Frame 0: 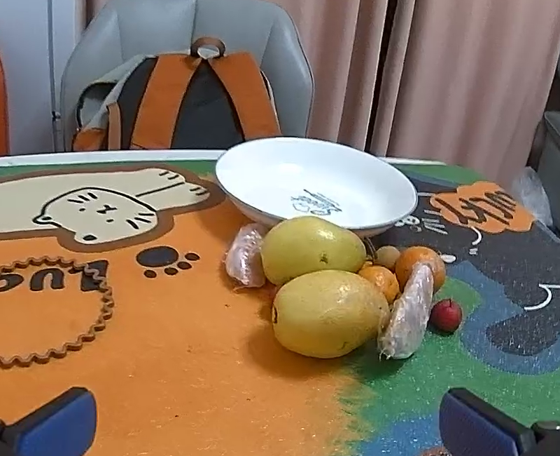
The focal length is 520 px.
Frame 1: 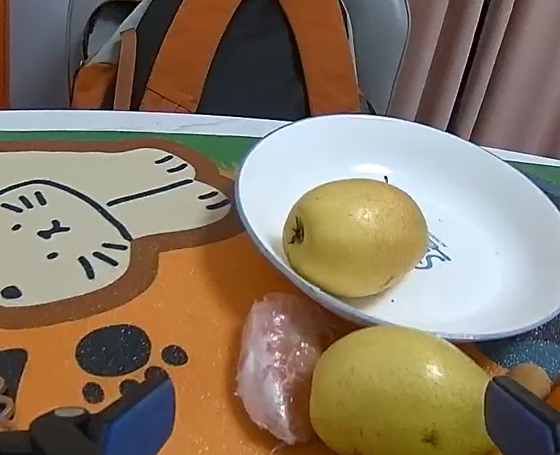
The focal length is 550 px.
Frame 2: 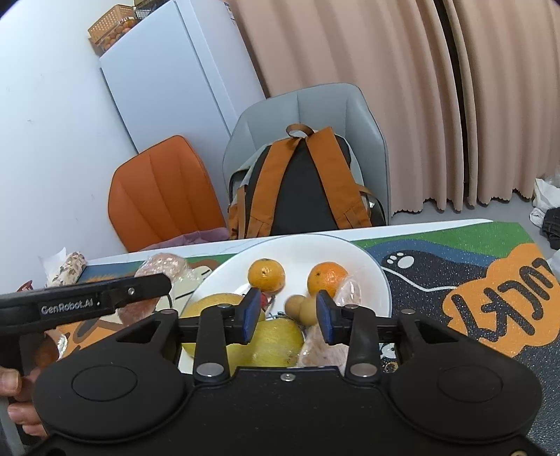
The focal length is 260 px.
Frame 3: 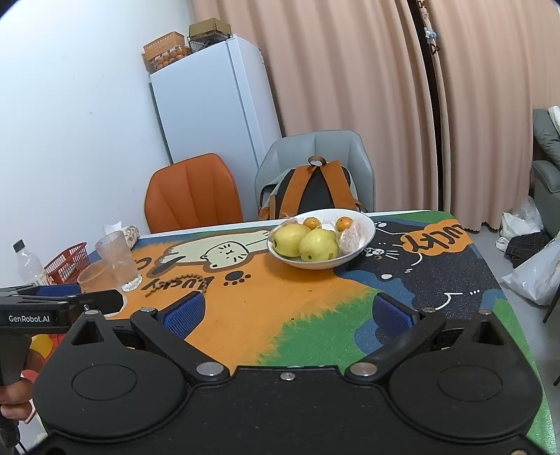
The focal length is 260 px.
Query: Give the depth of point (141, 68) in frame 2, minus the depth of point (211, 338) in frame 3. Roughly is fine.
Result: 439mm
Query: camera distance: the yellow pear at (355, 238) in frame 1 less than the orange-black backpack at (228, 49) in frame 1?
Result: yep
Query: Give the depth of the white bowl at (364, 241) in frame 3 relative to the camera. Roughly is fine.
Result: 449mm
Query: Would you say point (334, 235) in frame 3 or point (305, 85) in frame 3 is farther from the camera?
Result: point (305, 85) in frame 3
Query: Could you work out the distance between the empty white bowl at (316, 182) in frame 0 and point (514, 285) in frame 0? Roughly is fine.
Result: 247mm
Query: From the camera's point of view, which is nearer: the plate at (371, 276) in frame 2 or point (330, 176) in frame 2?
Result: the plate at (371, 276) in frame 2
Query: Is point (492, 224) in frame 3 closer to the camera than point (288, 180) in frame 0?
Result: nope
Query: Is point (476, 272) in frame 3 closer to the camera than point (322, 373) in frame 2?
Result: nope
